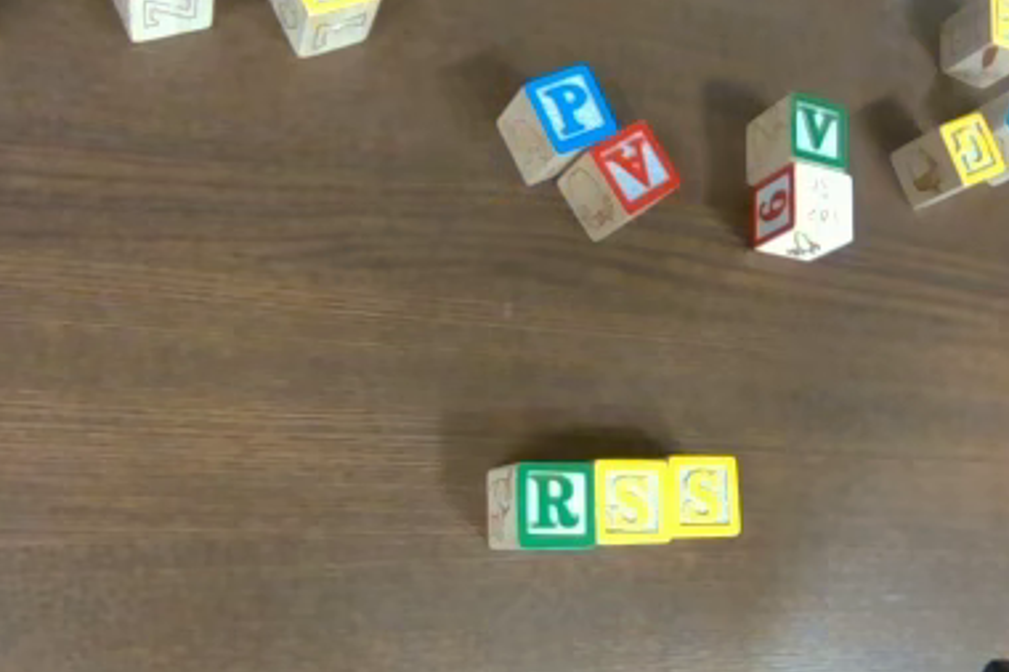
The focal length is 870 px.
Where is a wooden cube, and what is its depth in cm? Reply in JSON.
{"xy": [622, 176], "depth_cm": 33.4}
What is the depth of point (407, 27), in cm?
34.5
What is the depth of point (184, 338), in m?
0.298
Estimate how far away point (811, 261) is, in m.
0.398
